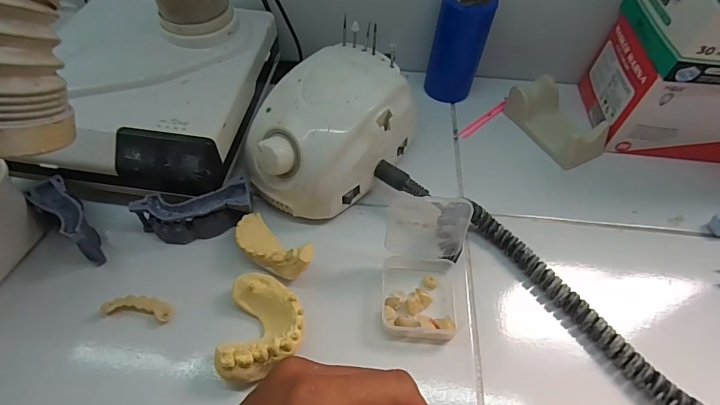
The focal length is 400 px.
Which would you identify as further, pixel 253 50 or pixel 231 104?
pixel 253 50

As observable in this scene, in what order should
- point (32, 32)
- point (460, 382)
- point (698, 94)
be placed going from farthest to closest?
point (698, 94) → point (460, 382) → point (32, 32)

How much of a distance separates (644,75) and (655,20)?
4.2 cm

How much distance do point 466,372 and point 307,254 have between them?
133 mm

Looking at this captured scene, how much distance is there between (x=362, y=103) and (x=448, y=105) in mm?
154

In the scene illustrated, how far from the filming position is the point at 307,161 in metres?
0.30

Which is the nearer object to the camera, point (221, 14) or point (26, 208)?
point (26, 208)

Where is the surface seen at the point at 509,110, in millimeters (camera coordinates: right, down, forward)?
(150, -93, 414)

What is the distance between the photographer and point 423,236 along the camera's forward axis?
0.32m

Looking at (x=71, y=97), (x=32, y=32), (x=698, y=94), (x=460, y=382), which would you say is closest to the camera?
(x=32, y=32)

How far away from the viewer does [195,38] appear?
33.8 cm

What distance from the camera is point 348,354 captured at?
274 millimetres

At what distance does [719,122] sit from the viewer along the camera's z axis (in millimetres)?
352

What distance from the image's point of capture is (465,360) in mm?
276

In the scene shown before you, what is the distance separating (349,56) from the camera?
13.18 inches

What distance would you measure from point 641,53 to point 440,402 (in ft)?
1.06

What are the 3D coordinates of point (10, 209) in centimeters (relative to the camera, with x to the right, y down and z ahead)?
(-25.1, 0.5, 27.5)

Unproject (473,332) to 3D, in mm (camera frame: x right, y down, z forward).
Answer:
(79, 92, 288)

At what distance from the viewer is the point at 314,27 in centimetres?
48.2

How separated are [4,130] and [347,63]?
23.2cm

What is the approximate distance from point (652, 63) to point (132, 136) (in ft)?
1.35

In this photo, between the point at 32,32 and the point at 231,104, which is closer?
the point at 32,32

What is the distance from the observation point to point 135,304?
27.8 cm
